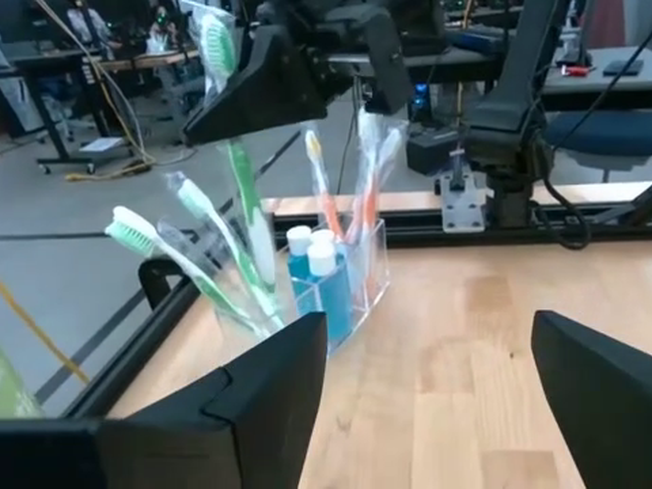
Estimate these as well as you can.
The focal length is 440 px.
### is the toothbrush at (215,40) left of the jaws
Yes

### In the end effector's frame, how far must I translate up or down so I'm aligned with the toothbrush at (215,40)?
Up: 8.3 cm

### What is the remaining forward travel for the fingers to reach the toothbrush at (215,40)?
17.8 cm

